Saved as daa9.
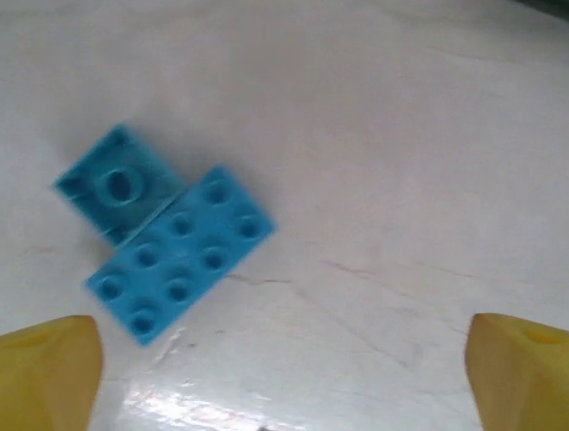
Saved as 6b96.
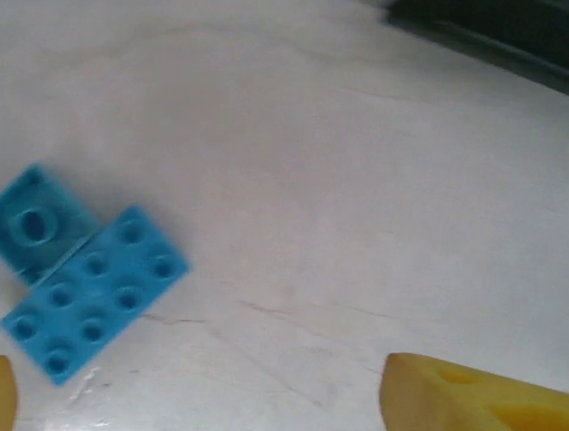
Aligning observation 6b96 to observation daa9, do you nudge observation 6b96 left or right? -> Right
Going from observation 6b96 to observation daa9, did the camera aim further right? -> No
